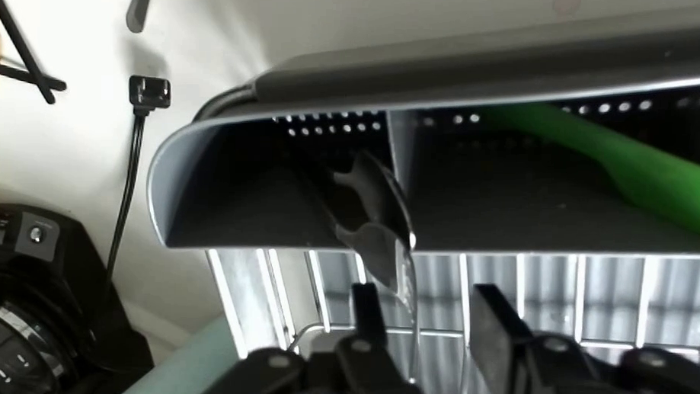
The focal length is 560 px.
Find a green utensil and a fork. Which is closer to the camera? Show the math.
Green utensil: at (671, 179), depth ≈ 17.1 cm
Fork: at (378, 253), depth ≈ 19.7 cm
Depths: 17.1 < 19.7
Answer: green utensil
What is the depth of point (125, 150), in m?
0.415
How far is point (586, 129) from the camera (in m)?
0.194
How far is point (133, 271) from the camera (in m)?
0.478
